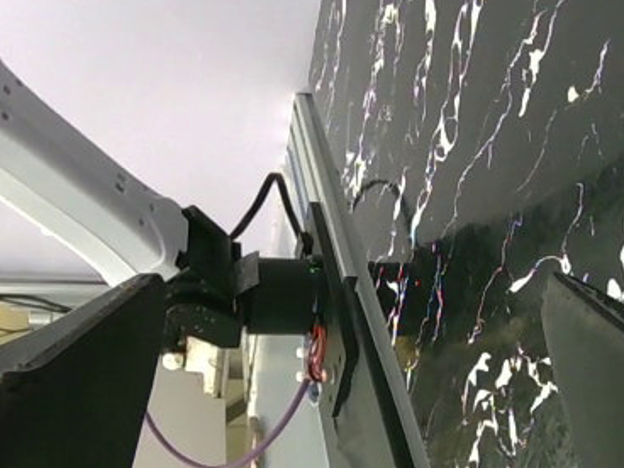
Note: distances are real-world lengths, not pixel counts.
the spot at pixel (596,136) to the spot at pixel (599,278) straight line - 5 centimeters
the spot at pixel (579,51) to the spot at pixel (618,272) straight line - 8 centimeters
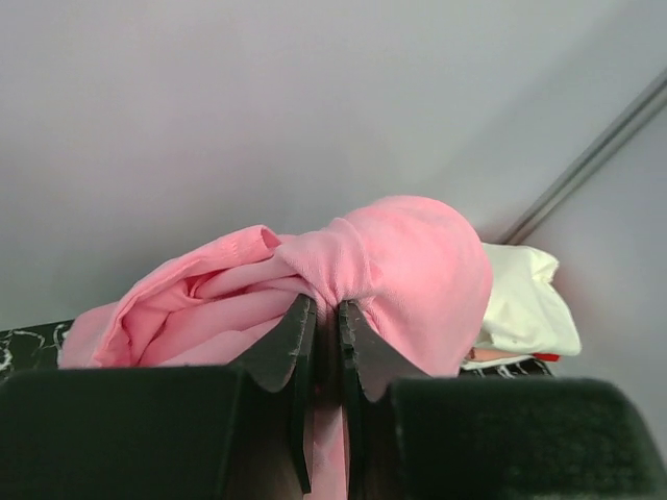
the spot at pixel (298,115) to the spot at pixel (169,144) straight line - 13 centimeters
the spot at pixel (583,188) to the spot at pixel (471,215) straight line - 20 centimeters
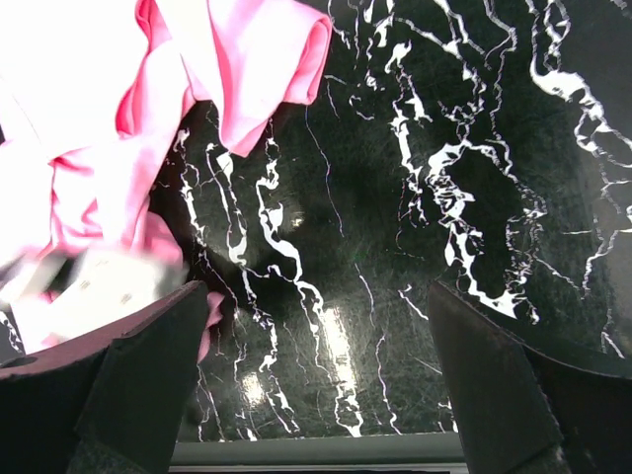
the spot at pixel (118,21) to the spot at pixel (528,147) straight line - 32 centimeters
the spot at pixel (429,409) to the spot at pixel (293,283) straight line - 15 centimeters
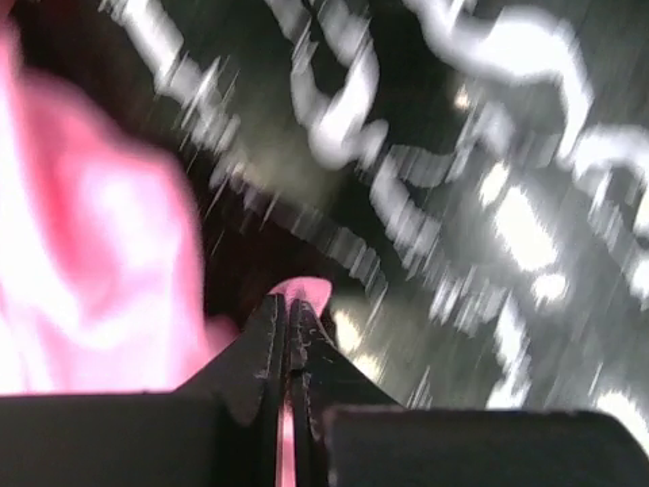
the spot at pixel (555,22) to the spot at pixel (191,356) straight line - 13 centimeters
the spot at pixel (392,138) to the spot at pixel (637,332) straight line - 9 centimeters
